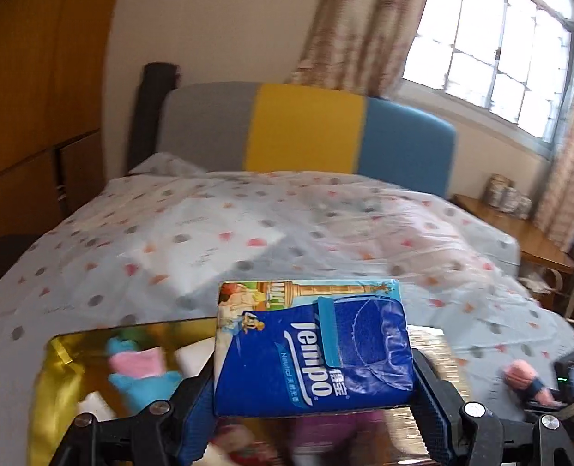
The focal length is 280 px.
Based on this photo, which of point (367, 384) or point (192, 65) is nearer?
point (367, 384)

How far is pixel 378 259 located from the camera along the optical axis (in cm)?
62.6

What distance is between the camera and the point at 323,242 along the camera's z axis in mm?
674

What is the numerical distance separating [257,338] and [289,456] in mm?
218

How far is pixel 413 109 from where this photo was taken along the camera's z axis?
0.948 meters

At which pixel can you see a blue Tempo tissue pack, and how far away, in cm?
[311,345], 9.0 cm

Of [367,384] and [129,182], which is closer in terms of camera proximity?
[367,384]

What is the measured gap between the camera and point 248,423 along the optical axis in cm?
22.3

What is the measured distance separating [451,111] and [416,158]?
0.492m

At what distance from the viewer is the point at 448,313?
443mm

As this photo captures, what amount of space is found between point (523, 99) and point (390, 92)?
902mm

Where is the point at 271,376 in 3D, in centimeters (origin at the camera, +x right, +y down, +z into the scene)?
(-0.6, 4.6, 8.4)

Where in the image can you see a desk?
(526, 234)

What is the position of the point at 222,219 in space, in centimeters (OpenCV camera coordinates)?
(-14.1, -3.1, 61.4)

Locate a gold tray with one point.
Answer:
[48, 409]

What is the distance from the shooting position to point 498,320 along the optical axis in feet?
1.491

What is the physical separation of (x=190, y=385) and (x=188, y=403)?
0.011 metres

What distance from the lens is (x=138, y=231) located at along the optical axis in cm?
55.0

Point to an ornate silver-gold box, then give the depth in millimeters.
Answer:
[415, 465], 151 millimeters

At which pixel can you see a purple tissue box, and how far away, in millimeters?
(323,433), 196 millimeters

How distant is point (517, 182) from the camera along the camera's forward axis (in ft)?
3.814

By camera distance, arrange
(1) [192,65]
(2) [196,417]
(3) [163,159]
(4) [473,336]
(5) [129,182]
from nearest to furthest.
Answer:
(2) [196,417]
(4) [473,336]
(5) [129,182]
(3) [163,159]
(1) [192,65]
